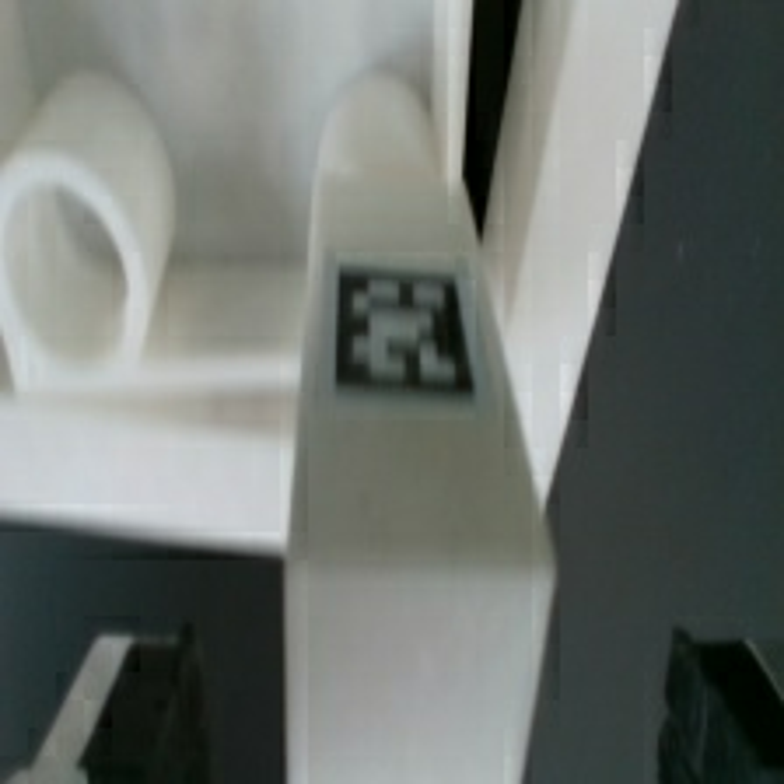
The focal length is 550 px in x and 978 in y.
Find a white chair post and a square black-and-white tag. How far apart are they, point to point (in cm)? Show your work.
White chair post: pixel (414, 491), depth ≈ 6.8 cm
Square black-and-white tag: pixel (404, 330), depth ≈ 8.5 cm
Offset in the image plane ≈ 1.2 cm
Depth offset = 8.5 − 6.8 = 1.7 cm
Distance = √(offset in the image plane² + depth offset²) = √(1.2² + 1.7²) = 2.1 cm
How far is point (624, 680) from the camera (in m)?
0.230
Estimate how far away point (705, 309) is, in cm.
17.2
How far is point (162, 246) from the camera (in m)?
0.131
